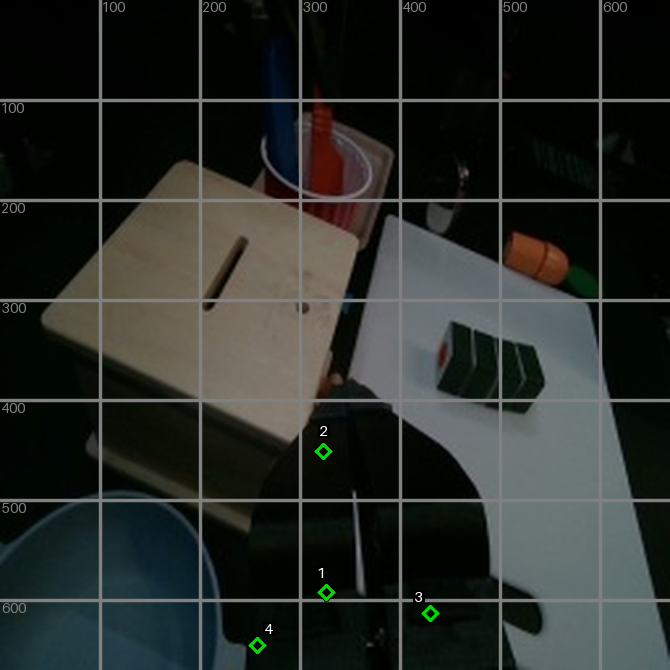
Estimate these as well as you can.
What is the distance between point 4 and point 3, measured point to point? 3.0 cm
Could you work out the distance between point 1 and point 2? 3.1 cm
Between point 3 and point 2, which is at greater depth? point 2
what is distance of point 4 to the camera 6.7 cm
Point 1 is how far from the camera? 7.0 cm
